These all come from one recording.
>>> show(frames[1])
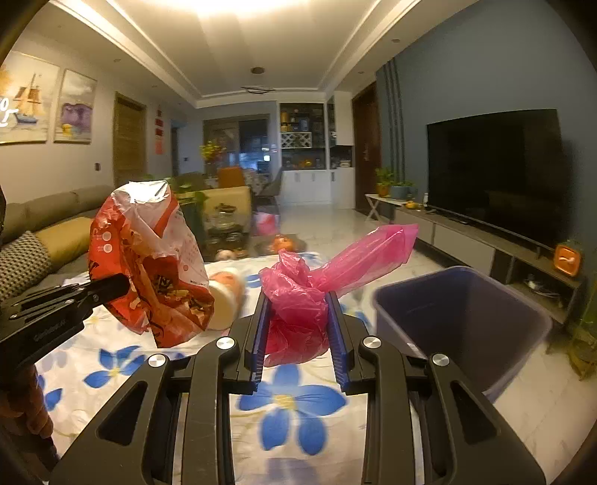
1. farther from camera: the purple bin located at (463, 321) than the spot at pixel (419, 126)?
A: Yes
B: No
B
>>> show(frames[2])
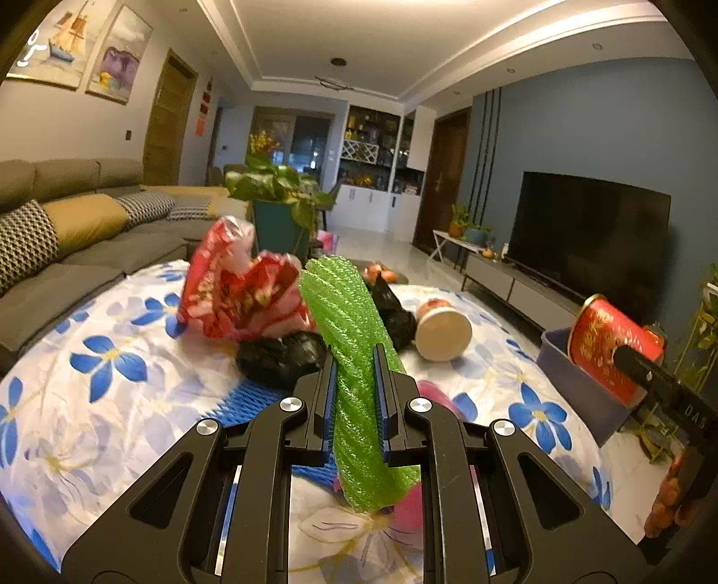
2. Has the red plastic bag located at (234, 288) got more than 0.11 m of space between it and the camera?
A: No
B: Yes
B
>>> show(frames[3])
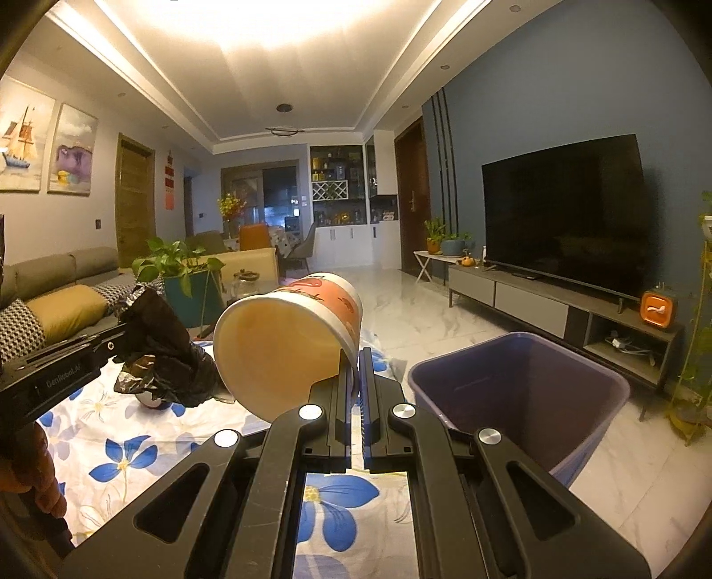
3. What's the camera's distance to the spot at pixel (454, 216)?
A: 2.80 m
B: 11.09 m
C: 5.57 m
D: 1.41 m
A
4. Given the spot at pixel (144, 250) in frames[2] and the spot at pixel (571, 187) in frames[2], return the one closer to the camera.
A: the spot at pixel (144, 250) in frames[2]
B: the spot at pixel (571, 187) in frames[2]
A
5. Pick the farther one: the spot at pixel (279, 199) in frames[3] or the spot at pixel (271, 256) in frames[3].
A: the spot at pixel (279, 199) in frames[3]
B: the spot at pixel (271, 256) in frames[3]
A
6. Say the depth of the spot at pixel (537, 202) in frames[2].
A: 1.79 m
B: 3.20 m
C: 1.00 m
A
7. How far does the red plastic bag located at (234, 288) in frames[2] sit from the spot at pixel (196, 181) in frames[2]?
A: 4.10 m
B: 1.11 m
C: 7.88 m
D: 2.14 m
A
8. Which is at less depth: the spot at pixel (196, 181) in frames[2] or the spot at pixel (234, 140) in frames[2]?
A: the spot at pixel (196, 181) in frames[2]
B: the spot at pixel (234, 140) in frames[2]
A
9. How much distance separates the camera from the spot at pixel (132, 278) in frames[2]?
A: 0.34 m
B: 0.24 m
A
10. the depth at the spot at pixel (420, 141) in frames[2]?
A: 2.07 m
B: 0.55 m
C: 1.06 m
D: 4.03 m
D
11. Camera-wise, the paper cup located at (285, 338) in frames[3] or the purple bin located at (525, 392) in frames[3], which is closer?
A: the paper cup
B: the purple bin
A
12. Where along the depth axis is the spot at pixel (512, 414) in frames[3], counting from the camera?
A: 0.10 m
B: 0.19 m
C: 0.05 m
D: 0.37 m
D
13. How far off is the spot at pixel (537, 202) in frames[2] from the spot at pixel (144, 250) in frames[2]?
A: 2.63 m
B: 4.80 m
A
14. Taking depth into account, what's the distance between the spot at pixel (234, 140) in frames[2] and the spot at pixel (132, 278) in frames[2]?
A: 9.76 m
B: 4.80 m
B
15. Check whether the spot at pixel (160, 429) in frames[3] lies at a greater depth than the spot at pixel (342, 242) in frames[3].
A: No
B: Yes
A
